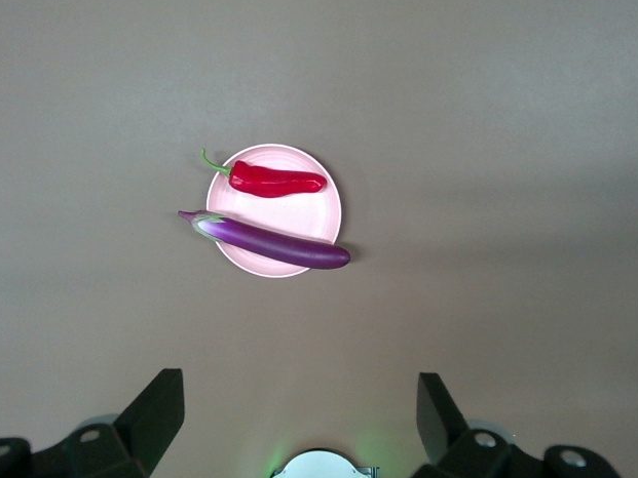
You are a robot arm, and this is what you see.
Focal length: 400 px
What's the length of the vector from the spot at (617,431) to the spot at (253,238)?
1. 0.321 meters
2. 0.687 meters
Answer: 2. 0.687 meters
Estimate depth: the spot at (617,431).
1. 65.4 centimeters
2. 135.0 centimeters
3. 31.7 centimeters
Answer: 1. 65.4 centimeters
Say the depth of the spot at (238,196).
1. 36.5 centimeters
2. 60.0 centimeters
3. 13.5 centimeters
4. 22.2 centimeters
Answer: 2. 60.0 centimeters
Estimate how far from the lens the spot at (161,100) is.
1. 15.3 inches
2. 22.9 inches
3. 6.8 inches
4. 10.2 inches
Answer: 2. 22.9 inches
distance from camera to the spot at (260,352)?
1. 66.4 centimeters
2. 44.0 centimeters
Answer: 1. 66.4 centimeters
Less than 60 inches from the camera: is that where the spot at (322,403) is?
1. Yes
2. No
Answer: 1. Yes
